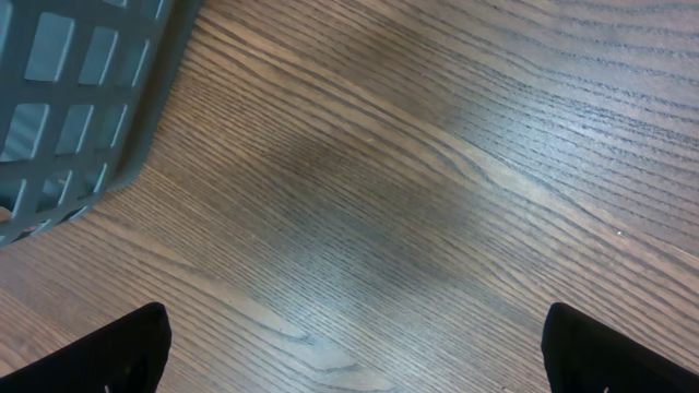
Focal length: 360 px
**Specify the displacement of the fingertips to the grey plastic basket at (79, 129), resolved along the gripper's left-right, up-down and forward-back axes. (Unit: centimetres) Tell me briefly.**
14cm left, 3cm up and 10cm forward.

